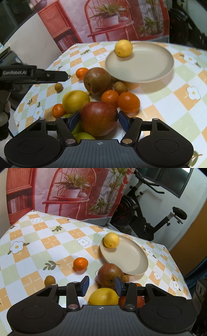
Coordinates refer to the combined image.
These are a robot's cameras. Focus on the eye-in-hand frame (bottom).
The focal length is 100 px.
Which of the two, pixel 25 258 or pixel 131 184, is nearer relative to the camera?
pixel 25 258

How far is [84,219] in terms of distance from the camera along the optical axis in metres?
1.022

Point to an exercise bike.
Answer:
(142, 222)

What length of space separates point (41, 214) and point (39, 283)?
14.42 inches

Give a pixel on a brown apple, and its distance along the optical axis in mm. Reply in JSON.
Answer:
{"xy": [110, 276], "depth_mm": 217}

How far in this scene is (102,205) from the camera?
3.332 feet

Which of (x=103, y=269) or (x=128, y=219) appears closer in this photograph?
(x=103, y=269)

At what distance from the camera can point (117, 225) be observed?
4.721 feet

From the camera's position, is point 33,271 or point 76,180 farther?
point 76,180

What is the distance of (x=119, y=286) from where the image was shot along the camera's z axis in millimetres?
115

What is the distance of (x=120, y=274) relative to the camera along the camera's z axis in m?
0.225

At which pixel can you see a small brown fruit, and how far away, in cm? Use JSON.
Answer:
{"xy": [49, 280], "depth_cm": 19.0}

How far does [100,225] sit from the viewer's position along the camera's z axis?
1.330 metres

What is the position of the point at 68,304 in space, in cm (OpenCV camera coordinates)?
(-2.5, 3.7, 6.5)

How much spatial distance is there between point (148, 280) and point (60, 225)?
411 mm

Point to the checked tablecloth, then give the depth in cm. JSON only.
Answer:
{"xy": [39, 248], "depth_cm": 25.8}

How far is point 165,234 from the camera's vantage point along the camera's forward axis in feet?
4.025

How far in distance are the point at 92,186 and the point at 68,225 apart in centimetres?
63.0

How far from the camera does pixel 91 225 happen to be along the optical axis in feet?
1.442

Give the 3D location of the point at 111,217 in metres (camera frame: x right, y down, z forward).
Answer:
(0.137, -0.560, 1.324)

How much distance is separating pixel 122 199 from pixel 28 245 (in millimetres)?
1321
